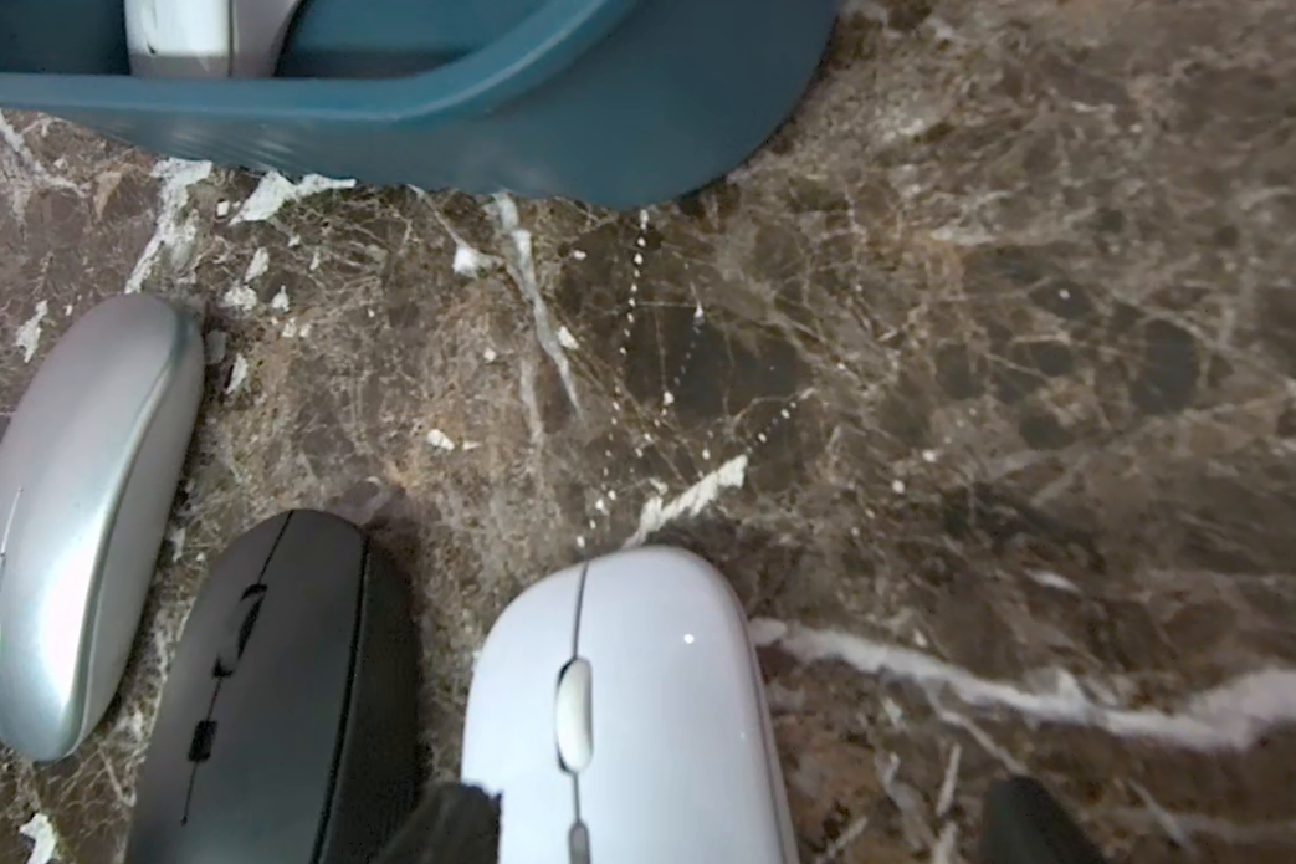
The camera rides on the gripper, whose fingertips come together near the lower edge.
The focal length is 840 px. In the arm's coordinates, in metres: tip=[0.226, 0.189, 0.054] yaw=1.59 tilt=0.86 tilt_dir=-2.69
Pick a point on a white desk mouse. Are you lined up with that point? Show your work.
White desk mouse: at (636, 837)
Where the gripper would land if lowered straight down: (851, 775)
Offset right in the image ~ -0.026 m
Offset up in the image ~ -0.006 m
Image right, in the arm's axes = (cos(yaw), sin(yaw)) = (cos(1.59), sin(1.59)) = (-0.019, 1.000)
Image up, in the arm's axes = (-sin(yaw), cos(yaw)) = (-1.000, -0.019)
Move = offset right * image right + offset up * image up = -0.026 * (-0.019, 1.000) + (-0.006) * (-1.000, -0.019) = (0.006, -0.026) m
New position = tip + move = (0.226, 0.189) + (0.006, -0.026) = (0.232, 0.163) m
Length of the move = sqrt(0.006**2 + (-0.026)**2) = 0.027 m
Lined up (within 0.02 m)? 0.027 >= 0.02, so no
